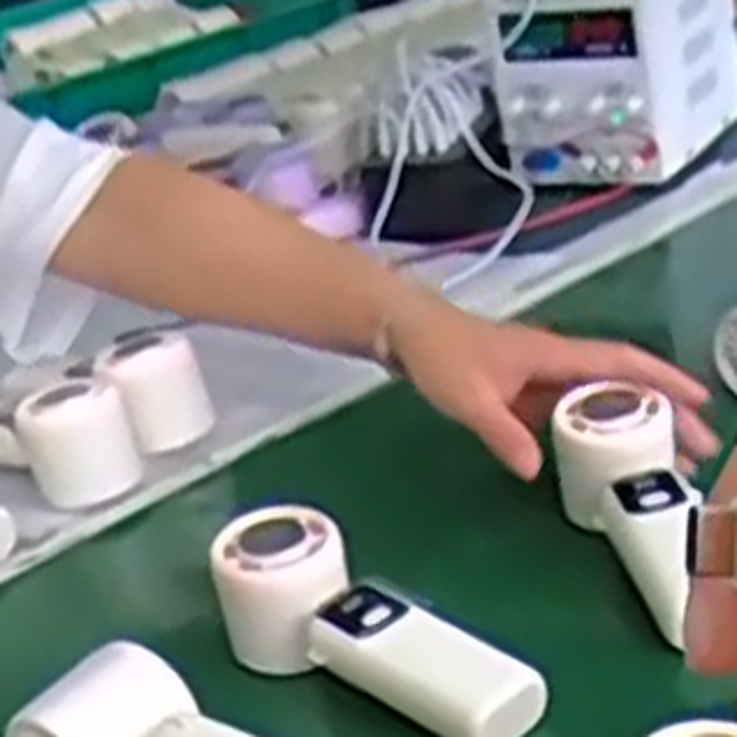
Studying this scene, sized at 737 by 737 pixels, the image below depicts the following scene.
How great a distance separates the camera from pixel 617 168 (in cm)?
120.2

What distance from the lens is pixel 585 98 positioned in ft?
3.87

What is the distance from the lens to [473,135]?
3.979 feet

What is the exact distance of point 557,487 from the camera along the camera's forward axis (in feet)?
2.48

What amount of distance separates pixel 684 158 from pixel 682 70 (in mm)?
66

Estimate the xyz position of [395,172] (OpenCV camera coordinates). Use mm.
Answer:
(20, -138, 1185)

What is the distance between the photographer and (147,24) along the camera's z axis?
2109 mm

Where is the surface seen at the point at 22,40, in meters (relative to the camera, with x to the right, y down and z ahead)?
(-0.418, -0.393, 2.083)

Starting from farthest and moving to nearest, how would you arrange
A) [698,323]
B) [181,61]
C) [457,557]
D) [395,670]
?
[181,61]
[698,323]
[457,557]
[395,670]

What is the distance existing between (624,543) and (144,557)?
30.4cm

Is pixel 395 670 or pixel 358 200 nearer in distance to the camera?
pixel 395 670

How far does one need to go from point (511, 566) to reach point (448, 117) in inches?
20.73

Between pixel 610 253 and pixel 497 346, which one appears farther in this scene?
pixel 610 253

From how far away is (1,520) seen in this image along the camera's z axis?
827 millimetres

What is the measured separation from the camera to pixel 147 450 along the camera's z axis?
0.90 meters

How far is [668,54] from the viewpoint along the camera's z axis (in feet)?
3.95

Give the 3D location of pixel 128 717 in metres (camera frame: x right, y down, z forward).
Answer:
(-0.091, 0.131, 0.610)

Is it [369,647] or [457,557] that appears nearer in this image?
[369,647]

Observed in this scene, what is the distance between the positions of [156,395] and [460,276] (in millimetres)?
282

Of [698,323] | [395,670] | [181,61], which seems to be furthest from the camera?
[181,61]

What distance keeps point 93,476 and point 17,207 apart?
0.632 feet

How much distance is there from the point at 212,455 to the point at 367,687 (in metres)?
0.29

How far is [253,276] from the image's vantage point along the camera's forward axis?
2.778ft
